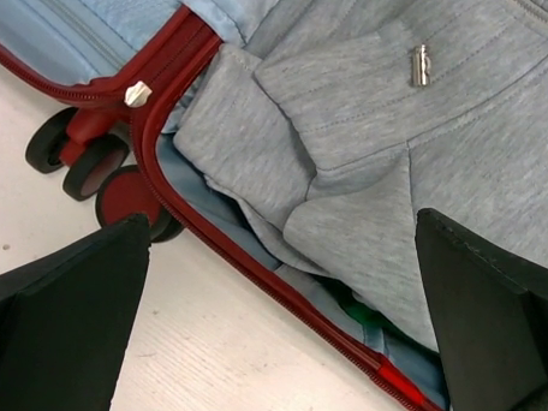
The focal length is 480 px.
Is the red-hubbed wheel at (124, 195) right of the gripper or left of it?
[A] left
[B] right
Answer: [A] left
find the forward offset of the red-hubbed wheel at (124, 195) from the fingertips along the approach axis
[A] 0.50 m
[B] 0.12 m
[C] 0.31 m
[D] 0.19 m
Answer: [B] 0.12 m
